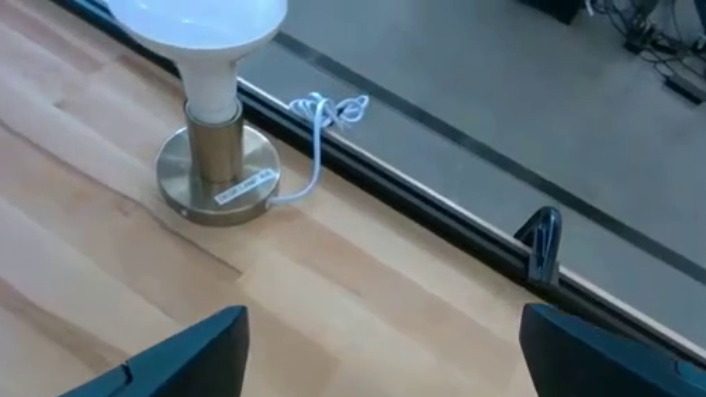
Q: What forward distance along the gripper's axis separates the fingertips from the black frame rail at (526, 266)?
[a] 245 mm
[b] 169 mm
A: a
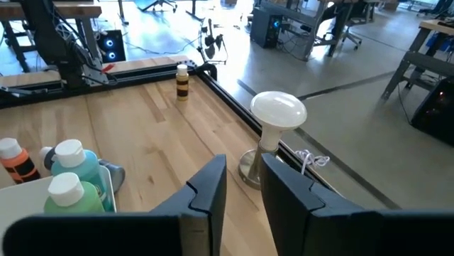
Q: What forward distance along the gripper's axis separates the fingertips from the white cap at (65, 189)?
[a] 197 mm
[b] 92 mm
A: b
